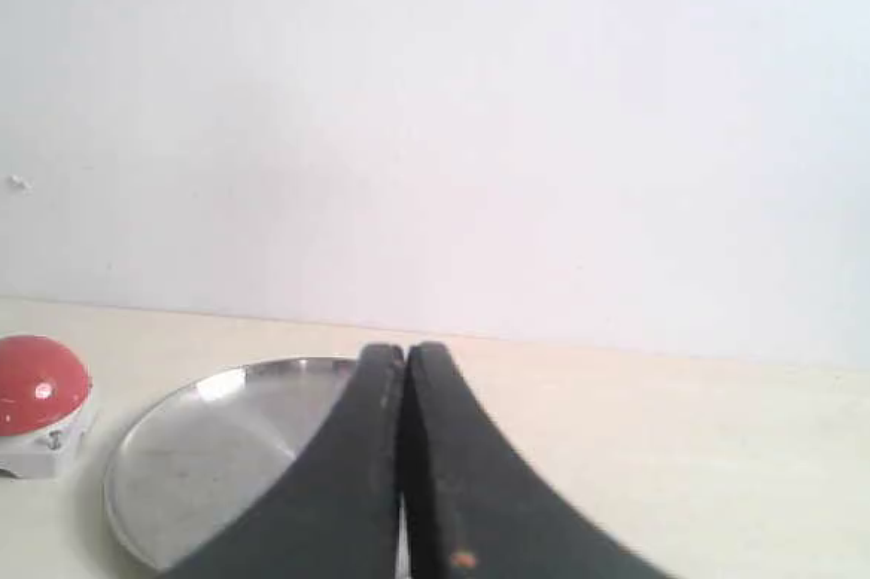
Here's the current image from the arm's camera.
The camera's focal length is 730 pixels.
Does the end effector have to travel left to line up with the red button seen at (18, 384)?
Yes
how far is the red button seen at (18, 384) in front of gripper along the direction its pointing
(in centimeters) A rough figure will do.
28 centimeters
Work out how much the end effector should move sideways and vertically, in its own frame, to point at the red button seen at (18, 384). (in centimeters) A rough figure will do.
23 centimeters to the left and 19 centimeters down
